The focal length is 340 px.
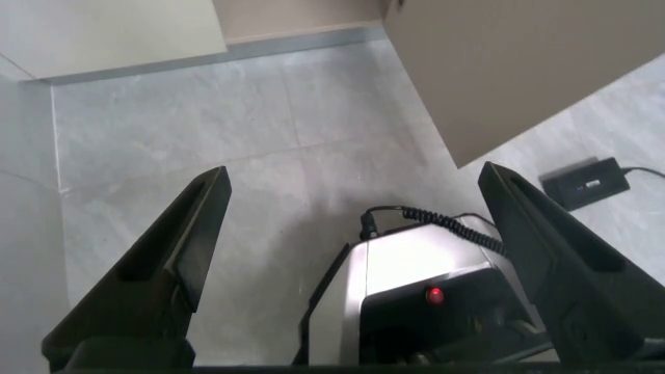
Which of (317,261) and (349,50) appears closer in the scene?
(317,261)

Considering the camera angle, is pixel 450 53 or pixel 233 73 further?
pixel 233 73

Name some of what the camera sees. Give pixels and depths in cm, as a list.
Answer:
- grey floor (260, 135): 85.6 cm
- black adapter (587, 180): 87.4 cm

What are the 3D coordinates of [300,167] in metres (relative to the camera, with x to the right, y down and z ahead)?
(-0.075, -0.061, 0.845)

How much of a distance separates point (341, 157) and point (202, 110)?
373mm

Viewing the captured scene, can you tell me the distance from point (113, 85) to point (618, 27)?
986 mm

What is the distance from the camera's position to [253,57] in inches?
35.69

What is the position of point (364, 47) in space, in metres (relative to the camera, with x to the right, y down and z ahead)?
(0.095, -0.411, 0.953)

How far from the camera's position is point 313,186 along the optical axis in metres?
0.836

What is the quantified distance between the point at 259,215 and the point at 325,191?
0.558ft

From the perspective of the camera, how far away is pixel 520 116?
533 mm

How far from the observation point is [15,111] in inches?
26.44

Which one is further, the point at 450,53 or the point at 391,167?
the point at 391,167

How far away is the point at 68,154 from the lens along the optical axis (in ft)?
2.562

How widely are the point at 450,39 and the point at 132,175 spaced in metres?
0.747

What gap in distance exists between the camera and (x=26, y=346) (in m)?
0.584

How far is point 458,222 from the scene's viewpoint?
583 mm

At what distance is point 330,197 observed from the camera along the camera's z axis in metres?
0.834
